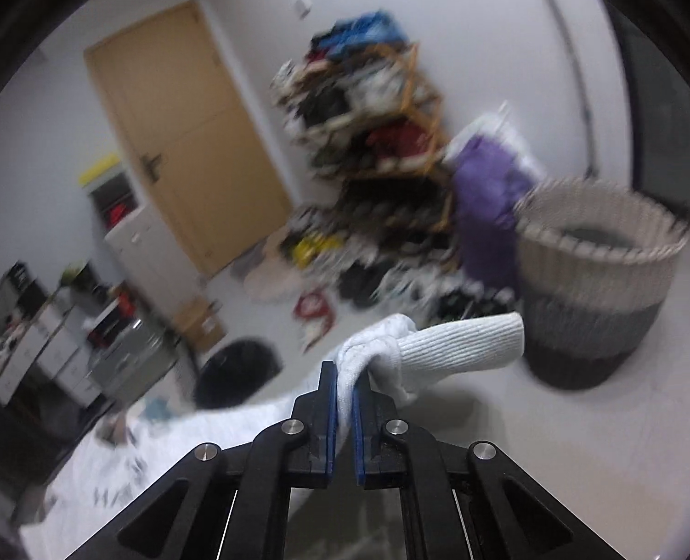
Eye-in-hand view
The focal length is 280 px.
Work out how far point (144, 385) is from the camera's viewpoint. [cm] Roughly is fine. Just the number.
100
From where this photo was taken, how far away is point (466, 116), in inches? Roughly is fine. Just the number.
26
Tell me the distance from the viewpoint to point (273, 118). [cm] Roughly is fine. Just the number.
145
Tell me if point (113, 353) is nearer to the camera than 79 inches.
Yes.
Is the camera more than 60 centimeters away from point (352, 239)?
Yes.
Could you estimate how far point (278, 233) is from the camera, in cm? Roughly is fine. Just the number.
182
